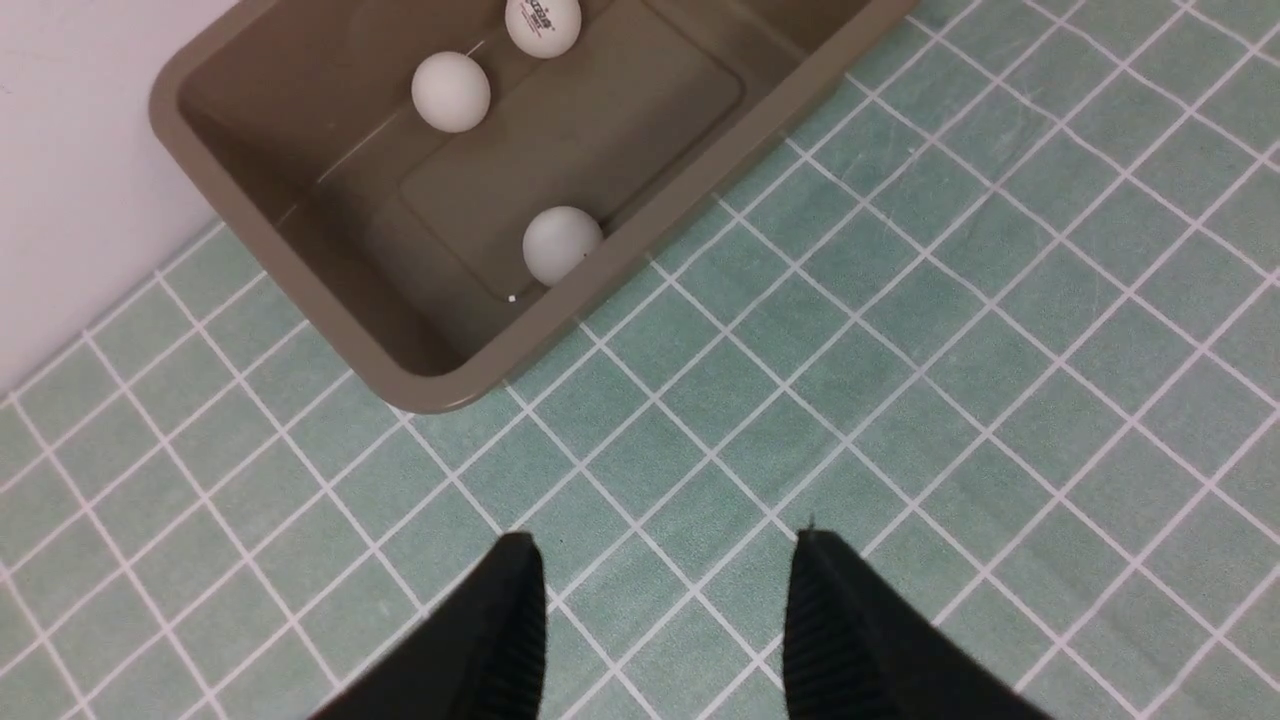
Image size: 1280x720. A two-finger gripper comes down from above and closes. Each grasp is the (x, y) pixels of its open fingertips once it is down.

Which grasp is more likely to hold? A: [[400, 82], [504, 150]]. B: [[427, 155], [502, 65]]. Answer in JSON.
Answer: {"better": "B", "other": "blocked"}

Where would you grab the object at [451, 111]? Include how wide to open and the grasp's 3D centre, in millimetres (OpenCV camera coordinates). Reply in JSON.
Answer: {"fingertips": [[412, 170], [500, 43]], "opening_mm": 86, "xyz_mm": [-98, -140, 476]}

